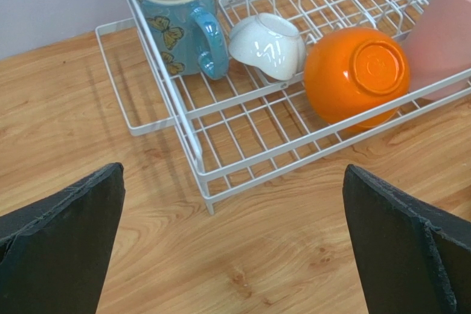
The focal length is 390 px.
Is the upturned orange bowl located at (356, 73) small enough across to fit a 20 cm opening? Yes
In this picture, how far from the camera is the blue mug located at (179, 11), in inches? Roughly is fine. About 16 in
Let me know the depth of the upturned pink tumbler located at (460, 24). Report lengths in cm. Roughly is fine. About 37 cm
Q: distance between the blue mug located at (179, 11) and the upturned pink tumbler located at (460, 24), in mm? About 276 mm
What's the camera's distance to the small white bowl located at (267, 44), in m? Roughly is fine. About 0.43 m
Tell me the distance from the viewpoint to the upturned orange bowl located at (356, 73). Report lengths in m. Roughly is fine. About 0.39 m
